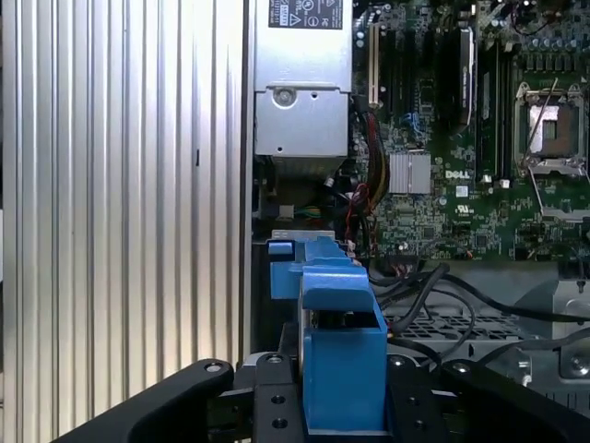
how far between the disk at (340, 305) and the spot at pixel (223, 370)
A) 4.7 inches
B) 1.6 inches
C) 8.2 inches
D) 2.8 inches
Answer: B
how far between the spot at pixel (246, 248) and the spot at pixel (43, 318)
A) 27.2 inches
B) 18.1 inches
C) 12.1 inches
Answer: C
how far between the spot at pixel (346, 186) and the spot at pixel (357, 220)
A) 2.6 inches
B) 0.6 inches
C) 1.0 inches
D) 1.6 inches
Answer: D
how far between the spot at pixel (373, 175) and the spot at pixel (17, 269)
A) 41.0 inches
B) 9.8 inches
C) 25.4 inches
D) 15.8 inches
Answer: D
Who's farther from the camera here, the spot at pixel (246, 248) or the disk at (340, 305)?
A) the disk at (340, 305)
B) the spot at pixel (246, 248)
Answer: B
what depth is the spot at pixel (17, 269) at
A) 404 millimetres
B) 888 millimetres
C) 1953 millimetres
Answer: A
